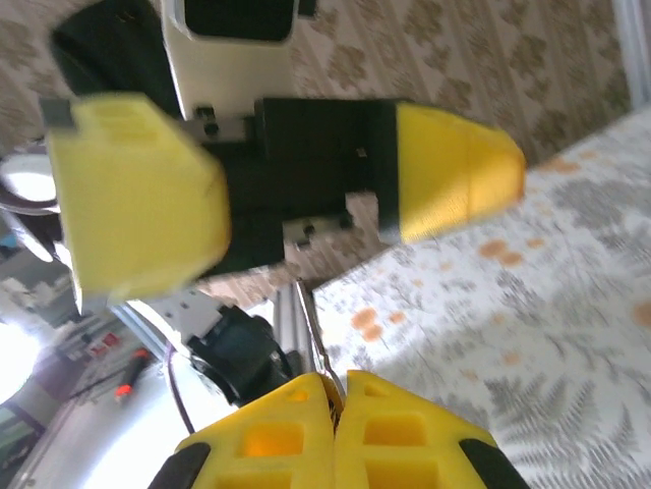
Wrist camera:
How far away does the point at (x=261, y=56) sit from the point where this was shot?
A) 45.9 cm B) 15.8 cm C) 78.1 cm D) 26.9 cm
B
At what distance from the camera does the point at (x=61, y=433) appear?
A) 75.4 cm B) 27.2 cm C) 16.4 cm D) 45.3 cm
A
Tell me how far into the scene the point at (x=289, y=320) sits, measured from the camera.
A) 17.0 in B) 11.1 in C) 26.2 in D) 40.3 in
C
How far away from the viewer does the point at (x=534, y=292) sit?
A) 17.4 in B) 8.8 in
A
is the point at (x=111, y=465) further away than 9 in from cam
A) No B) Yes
B
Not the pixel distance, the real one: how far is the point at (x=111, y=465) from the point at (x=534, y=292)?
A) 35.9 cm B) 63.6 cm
B
